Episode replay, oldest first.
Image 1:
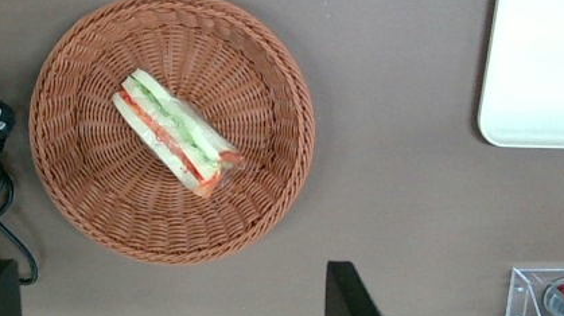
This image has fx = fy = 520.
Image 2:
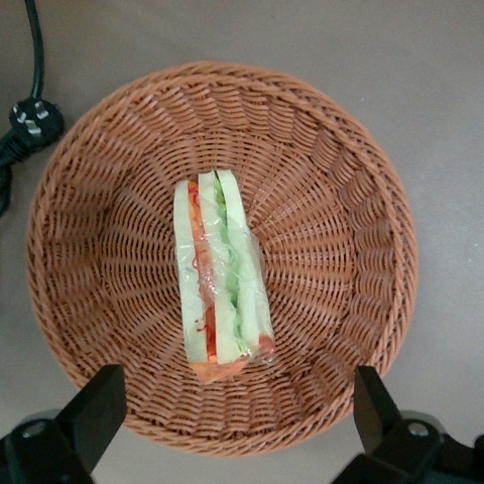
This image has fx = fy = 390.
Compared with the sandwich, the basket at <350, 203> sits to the right in the photo.
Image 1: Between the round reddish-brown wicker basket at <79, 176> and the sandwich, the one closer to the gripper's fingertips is the sandwich.
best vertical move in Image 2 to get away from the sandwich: down
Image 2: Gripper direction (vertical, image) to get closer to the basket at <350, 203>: up.
